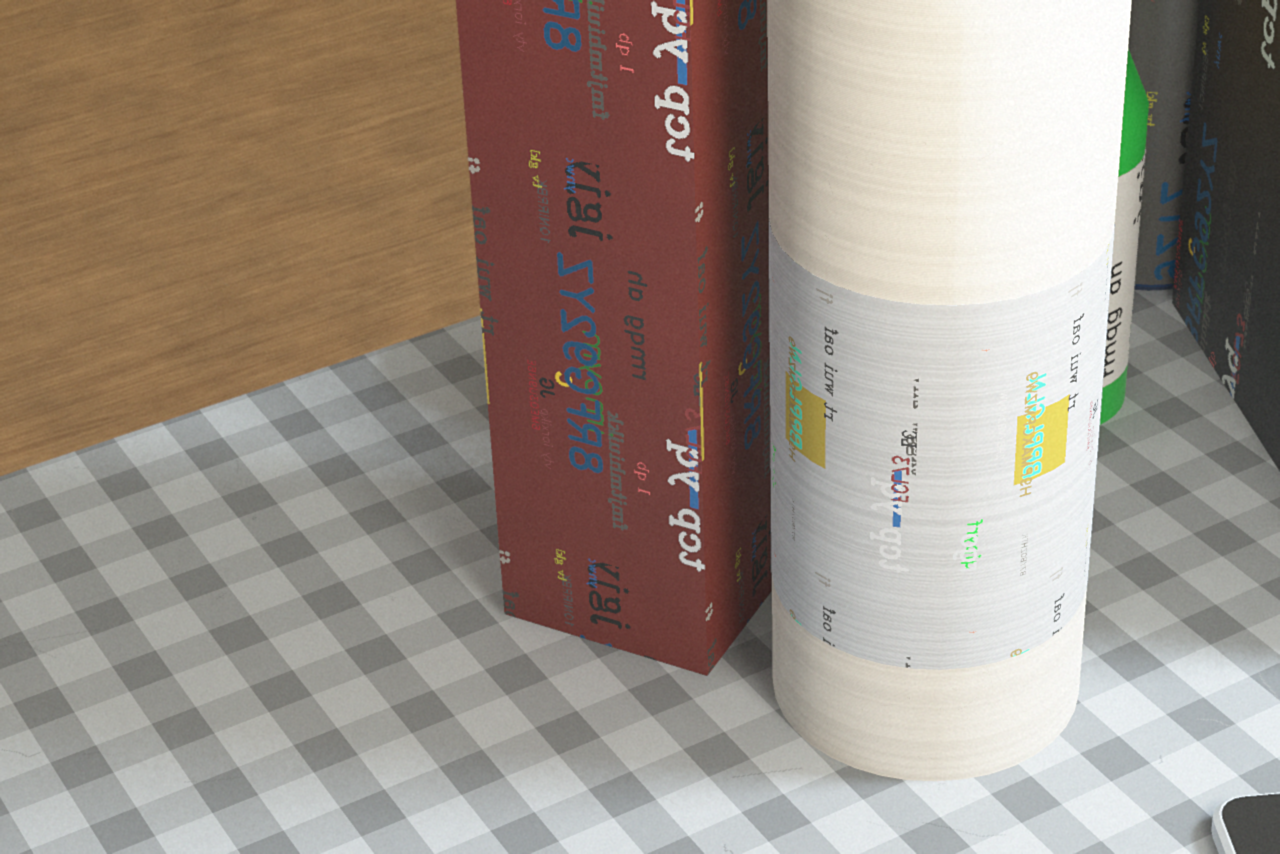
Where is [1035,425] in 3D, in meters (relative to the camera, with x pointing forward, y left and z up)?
(0.687, -0.100, 0.000)

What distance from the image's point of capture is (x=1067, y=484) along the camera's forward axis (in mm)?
708

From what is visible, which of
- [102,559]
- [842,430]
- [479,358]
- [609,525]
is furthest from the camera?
[479,358]

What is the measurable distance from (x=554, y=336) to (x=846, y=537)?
101mm

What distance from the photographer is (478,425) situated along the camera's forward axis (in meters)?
0.898

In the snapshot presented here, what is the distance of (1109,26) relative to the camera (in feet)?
2.090

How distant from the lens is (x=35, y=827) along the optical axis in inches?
29.32

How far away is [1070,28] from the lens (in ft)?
2.054

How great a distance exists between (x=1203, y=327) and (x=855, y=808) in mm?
258

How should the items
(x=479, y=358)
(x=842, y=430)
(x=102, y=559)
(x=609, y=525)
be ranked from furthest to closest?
1. (x=479, y=358)
2. (x=102, y=559)
3. (x=609, y=525)
4. (x=842, y=430)

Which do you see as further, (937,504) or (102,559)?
(102,559)

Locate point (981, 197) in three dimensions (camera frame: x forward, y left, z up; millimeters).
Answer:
(643, -81, 54)

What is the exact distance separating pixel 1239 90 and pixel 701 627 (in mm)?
248

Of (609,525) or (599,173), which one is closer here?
(599,173)

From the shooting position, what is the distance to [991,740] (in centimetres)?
74.2

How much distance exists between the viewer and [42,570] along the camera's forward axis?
0.841 m

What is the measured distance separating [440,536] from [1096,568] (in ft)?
0.666

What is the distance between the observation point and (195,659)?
802 millimetres

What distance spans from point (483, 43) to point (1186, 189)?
0.310 meters

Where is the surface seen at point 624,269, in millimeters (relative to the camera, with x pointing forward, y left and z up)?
(720, 4, 42)

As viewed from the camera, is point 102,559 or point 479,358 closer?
point 102,559

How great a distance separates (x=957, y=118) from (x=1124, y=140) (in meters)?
0.211

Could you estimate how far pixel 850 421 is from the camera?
27.12 inches
